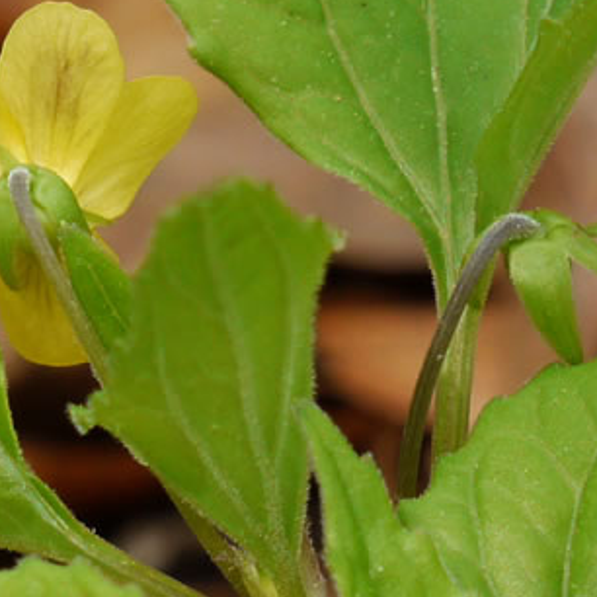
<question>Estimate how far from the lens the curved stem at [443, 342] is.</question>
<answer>Estimated at 11.9 cm.</answer>
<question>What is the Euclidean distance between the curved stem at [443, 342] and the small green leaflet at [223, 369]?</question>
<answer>I get 1.7 cm.</answer>
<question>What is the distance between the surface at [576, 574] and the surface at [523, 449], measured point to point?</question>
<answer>Around 0.6 cm.</answer>
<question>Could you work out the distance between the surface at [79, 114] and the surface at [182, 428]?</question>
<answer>Somewhere around 2.5 cm.</answer>
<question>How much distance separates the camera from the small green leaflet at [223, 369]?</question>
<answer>Estimated at 10.5 cm.</answer>
